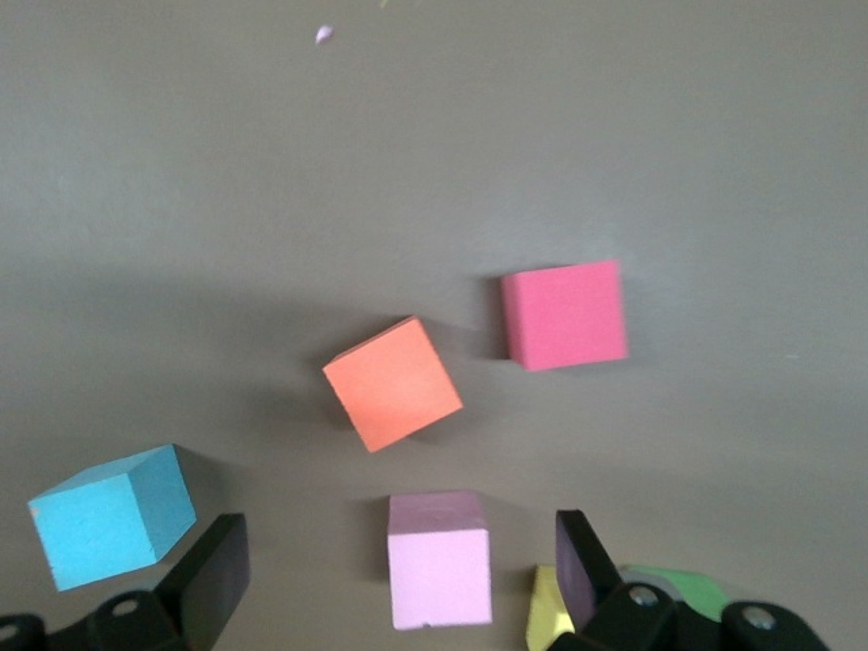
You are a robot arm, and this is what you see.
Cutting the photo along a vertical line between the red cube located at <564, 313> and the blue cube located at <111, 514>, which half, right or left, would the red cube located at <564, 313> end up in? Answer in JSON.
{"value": "right"}

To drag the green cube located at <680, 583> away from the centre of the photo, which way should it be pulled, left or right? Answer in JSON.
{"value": "right"}

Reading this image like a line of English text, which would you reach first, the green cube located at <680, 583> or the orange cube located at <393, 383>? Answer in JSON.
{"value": "the orange cube"}

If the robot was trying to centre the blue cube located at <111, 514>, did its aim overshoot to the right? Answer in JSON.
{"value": "yes"}

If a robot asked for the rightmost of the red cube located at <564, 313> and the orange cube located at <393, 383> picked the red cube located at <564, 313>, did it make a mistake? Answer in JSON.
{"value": "no"}

